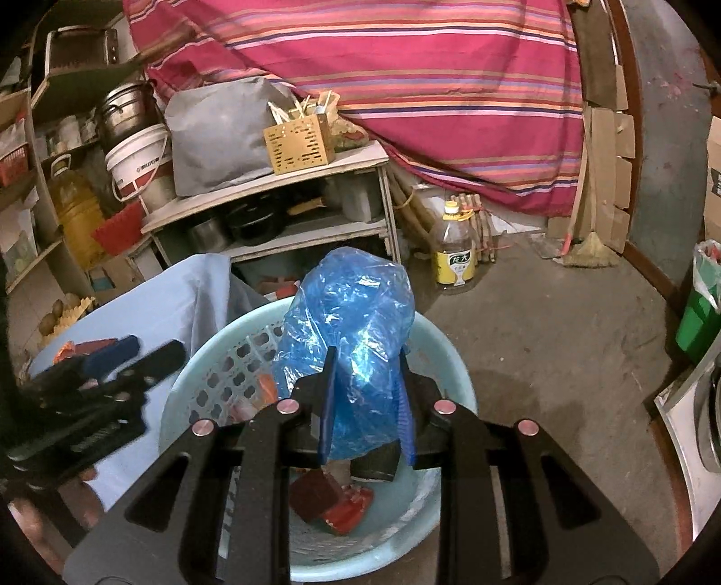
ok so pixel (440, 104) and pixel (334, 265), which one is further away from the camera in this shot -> Looks like pixel (440, 104).
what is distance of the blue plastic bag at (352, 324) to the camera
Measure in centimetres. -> About 12.5 centimetres from the camera.
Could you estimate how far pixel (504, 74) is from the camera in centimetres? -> It's about 69.9 centimetres away.
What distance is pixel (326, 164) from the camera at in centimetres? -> Approximately 62.7 centimetres.
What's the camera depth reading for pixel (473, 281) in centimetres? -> Roughly 104.1 centimetres from the viewpoint.
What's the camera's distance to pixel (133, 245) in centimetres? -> Estimated at 68.0 centimetres.
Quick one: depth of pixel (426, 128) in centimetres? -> Maybe 84.7 centimetres.
